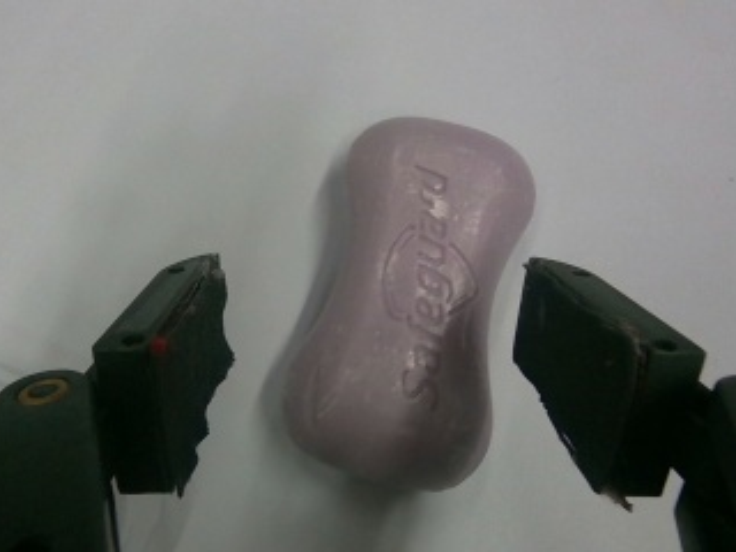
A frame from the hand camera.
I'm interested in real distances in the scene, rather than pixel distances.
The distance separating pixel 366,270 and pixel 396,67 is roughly 3 inches.
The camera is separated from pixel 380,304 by 5 inches.
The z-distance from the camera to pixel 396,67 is 7 inches.
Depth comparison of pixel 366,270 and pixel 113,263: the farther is pixel 113,263.
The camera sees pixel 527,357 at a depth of 4 inches.
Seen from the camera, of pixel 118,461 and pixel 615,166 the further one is pixel 615,166.
